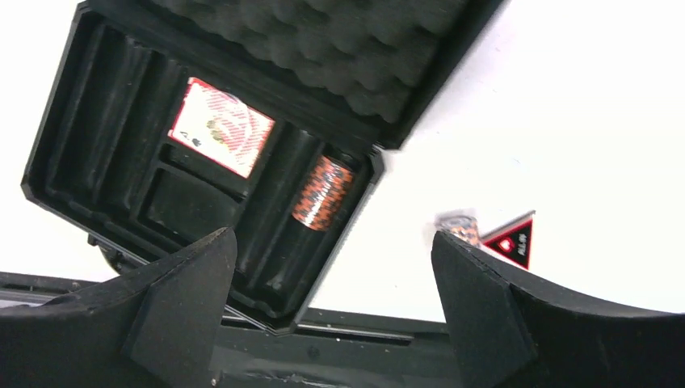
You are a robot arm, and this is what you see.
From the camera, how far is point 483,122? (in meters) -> Close to 0.346 meters.
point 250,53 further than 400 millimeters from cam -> nope
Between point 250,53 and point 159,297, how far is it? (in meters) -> They're about 0.269 meters apart.
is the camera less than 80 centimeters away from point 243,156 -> yep
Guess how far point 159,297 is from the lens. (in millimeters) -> Depth: 85 millimeters.
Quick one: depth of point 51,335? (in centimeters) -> Looks like 5.3 centimeters.
